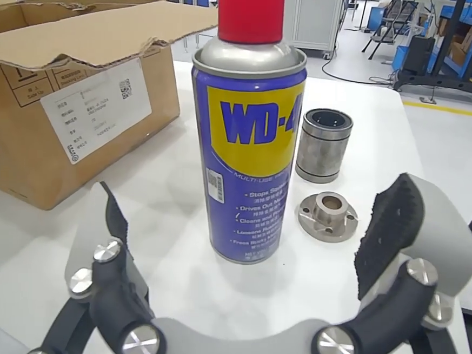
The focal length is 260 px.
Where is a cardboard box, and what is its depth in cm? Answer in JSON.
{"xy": [22, 120], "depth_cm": 21.0}
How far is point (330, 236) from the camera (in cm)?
23.0
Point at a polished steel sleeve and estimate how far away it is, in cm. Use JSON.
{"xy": [324, 143], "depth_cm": 26.6}
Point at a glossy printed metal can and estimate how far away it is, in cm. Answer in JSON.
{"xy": [247, 152], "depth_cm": 14.6}
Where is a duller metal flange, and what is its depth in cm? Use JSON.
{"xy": [328, 215], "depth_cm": 23.0}
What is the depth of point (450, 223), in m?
0.073
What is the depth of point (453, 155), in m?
1.479
